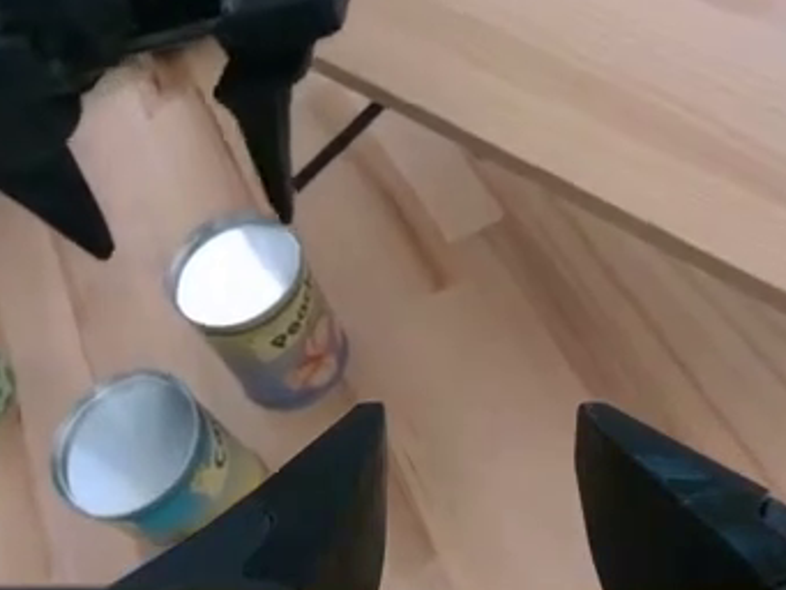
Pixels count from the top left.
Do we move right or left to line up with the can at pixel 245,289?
left

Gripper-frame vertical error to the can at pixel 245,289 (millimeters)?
down 65

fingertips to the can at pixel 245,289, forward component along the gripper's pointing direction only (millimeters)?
240

